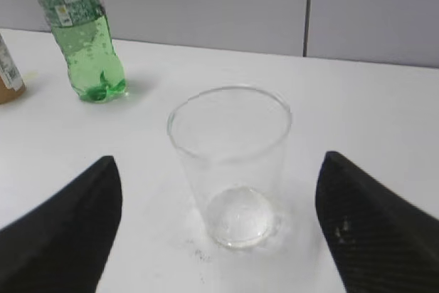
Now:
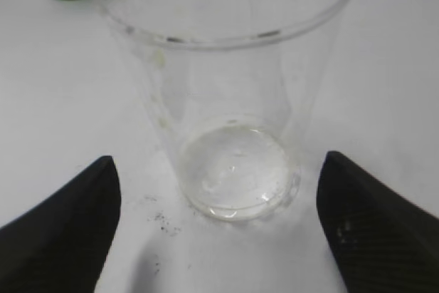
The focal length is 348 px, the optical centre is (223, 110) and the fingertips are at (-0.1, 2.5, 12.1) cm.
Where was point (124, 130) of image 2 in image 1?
[165, 197]
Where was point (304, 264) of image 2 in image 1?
[290, 269]
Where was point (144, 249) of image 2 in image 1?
[192, 272]
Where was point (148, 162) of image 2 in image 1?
[184, 217]
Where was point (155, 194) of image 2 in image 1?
[192, 238]
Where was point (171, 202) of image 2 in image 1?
[203, 241]
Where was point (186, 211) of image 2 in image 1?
[214, 246]
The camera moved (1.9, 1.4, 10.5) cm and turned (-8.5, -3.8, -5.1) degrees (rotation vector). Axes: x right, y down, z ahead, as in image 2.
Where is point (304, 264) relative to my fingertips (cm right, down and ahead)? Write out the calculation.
In image 1: (290, 269)
Lens distortion: small
With the camera's turn undone = (290, 269) rotated by (8.5, 3.8, 5.1) degrees = (298, 218)
Parallax in y = 218 − 264 = -46 px
Pixels from centre = 218 − 110 = 108 px
Depth = (focal length × move down − pixels from centre × move ahead) / parallax = (348 × 1.4 − 108 × 10.5) / (-46) = (487.2 − 1134) / (-46) = -646.8 / (-46) = 14.1 cm
Right of the camera = (x − centre x) × depth / focal length = (304 − 223) × 14.1 / 348 = 3.3 cm
Down from the camera = (y − centre y) × depth / focal length = (264 − 110) × 14.1 / 348 = 6.2 cm
From the fingertips = (right, down, depth) − fingertips = (3.3, 6.2, 14.1) − (-0.1, 2.5, 12.1) = (3.4, 3.7, 2.0) cm
Between the fingers? no
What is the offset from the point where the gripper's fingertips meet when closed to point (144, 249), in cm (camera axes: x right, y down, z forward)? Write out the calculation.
In image 1: (192, 272)
Lens distortion: small
With the camera's turn undone = (192, 272) rotated by (8.5, 3.8, 5.1) degrees = (205, 210)
Parallax in x = 205 − 144 = 61 px
Pixels from centre = 205 − 223 = -18 px
Depth = (focal length × move right − pixels from centre × move ahead) / parallax = (348 × 1.9 − (-18) × 10.5) / 61 = (661.2 − (-189)) / 61 = 850.2 / 61 = 13.9 cm
Right of the camera = (x − centre x) × depth / focal length = (144 − 223) × 13.9 / 348 = -3.2 cm
Down from the camera = (y − centre y) × depth / focal length = (249 − 110) × 13.9 / 348 = 5.6 cm
From the fingertips = (right, down, depth) − fingertips = (-3.2, 5.6, 13.9) − (-0.1, 2.5, 12.1) = (-3.1, 3.1, 1.8) cm
Between the fingers? no
